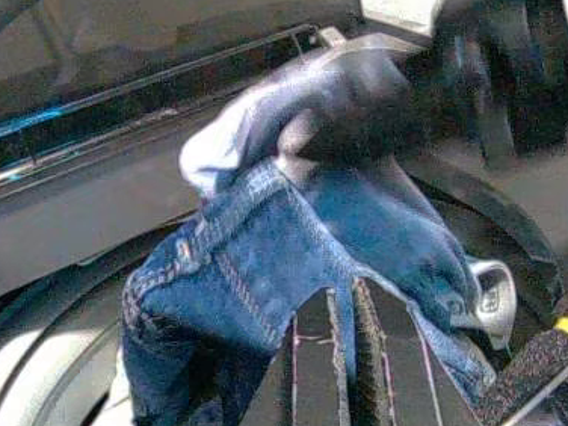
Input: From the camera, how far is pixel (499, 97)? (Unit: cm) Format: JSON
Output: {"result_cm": 18.8}
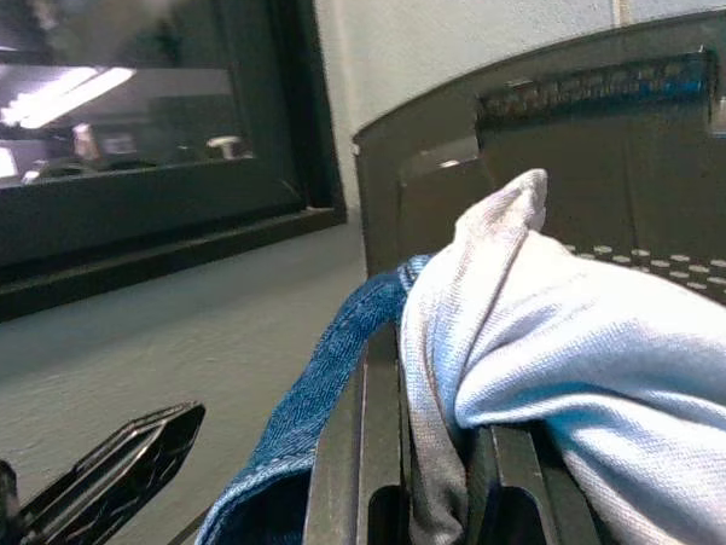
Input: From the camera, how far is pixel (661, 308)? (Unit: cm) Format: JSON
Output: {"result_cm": 6.6}
